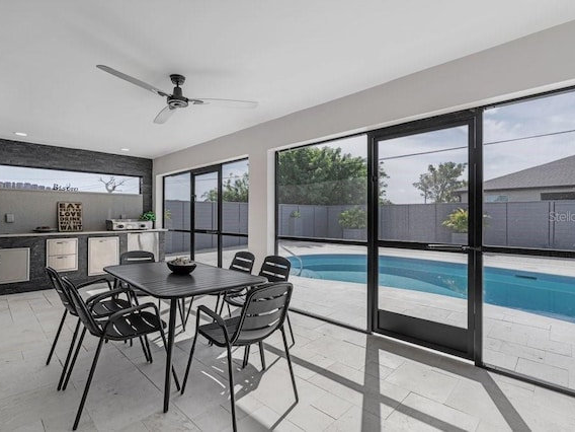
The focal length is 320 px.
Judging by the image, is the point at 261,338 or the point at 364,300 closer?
the point at 261,338

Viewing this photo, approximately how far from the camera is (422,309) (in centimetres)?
319

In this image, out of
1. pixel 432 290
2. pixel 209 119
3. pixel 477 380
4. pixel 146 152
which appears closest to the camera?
pixel 477 380

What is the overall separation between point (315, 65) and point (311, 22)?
2.08 feet

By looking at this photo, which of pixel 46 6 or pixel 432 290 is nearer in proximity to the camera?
pixel 46 6

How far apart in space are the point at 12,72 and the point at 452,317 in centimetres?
466

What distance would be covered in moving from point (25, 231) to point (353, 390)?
6.29m

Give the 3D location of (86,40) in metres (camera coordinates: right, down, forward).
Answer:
(-1.54, -1.35, 2.46)

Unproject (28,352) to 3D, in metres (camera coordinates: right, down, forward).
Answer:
(-2.39, 1.26, 2.97)

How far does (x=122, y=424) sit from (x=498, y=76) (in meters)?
3.65

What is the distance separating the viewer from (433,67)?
2941mm

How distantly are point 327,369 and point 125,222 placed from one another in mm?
5363

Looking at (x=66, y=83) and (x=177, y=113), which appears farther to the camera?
(x=177, y=113)

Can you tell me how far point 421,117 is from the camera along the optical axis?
311cm

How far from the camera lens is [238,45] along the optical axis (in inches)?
101

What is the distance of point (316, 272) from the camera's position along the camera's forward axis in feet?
14.4

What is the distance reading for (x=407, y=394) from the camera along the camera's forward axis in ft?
7.65

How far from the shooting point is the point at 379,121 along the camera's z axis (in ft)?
10.9

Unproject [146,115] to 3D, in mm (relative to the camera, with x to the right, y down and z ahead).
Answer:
(-1877, -1337, 4274)

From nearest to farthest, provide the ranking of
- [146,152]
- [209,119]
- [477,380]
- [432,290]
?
[477,380], [432,290], [209,119], [146,152]

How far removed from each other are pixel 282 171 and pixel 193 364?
8.94ft

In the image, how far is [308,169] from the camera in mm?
4265

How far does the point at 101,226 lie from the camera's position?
6685 mm
